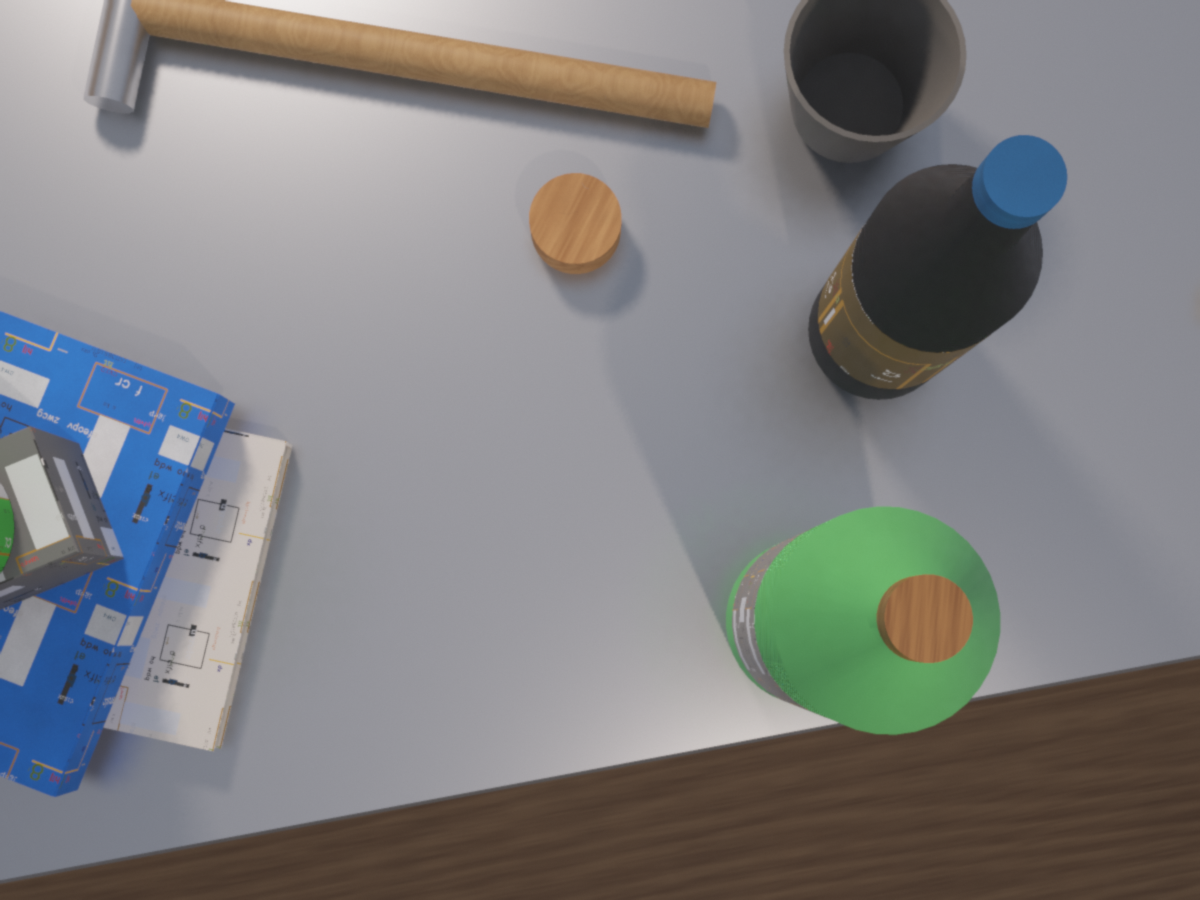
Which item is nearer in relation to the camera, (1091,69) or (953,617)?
(953,617)

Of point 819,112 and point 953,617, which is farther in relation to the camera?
point 819,112

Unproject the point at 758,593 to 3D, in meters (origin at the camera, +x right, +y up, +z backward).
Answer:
(0.069, -0.062, -0.699)

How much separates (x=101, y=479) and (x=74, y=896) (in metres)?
0.832

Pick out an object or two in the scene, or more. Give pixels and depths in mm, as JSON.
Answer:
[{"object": "cup", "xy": [870, 72], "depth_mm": 884}, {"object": "cylinder", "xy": [575, 223], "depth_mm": 853}]

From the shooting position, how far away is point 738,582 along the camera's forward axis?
2.733ft

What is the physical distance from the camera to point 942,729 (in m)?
1.517

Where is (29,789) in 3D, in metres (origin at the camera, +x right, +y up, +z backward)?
(-0.299, -0.178, -0.845)

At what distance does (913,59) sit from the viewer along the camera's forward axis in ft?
2.813

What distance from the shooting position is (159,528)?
80.7cm

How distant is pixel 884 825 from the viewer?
1.507m

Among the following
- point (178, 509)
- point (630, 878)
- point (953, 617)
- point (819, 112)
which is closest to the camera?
point (953, 617)

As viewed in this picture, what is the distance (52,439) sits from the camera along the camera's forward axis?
76.7 cm

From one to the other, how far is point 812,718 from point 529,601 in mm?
162

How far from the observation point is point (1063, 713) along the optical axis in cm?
151.9

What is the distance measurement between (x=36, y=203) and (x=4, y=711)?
0.277 meters

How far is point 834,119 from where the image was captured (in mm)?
881

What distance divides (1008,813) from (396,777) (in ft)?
2.756
